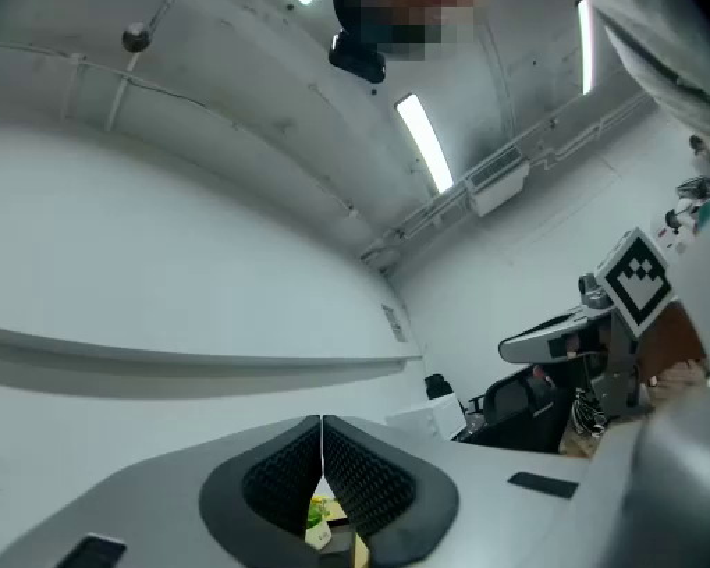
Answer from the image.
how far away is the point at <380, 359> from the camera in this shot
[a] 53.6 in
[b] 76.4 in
b
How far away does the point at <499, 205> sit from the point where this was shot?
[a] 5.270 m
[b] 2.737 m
b
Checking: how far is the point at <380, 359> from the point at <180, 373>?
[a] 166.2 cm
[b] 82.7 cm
a
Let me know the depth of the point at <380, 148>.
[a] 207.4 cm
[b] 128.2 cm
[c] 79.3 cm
a
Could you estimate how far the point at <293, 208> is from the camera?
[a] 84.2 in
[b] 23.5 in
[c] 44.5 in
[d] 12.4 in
a
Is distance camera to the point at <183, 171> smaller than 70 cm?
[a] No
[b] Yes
a
